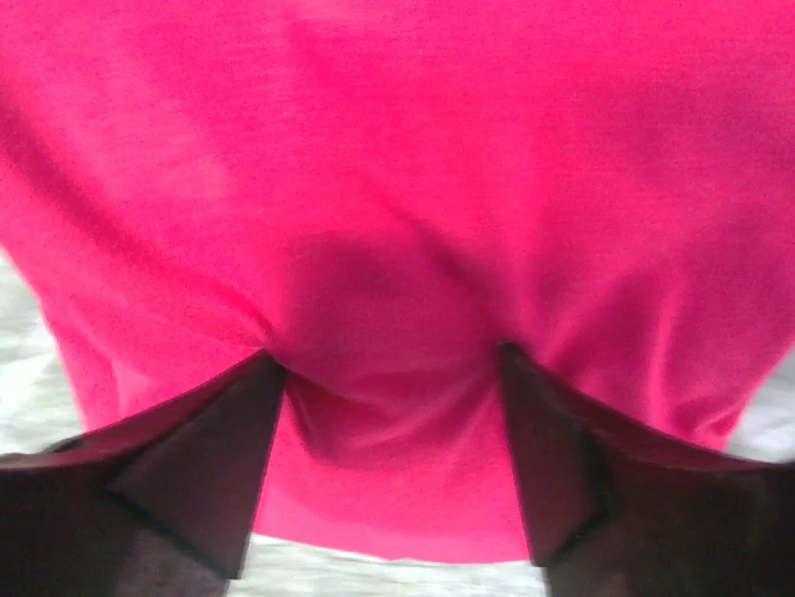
**Sighting down the gripper, is the folded red t-shirt @ <398, 163> within 40 mm of that line? Answer yes or no.**
no

**How far forward along the approach axis does the folded red t-shirt @ <398, 163> sit relative to the gripper's fingertips? Measure in millimetres.**
21

